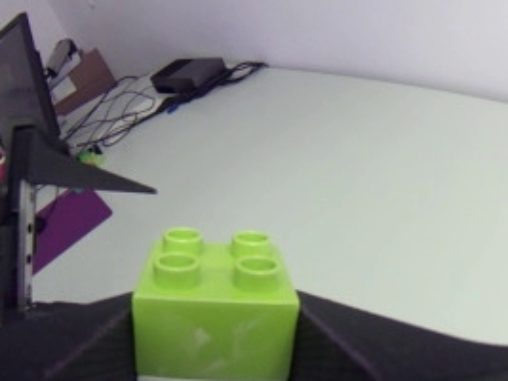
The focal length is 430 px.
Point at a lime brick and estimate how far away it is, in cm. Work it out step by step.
Pixel: (217, 300)
Edges: (134, 300), (297, 309)
Size in the image = √((297 − 134)² + (309 − 300)²) = 163 px
Real size ≈ 3.2 cm
Distance from the camera = focal length × real size ÷ size in the image = 430 × 3.2 ÷ 163 = 8.4 cm
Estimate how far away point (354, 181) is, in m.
0.592
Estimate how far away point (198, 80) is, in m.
1.097
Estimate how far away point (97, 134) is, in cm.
123.2
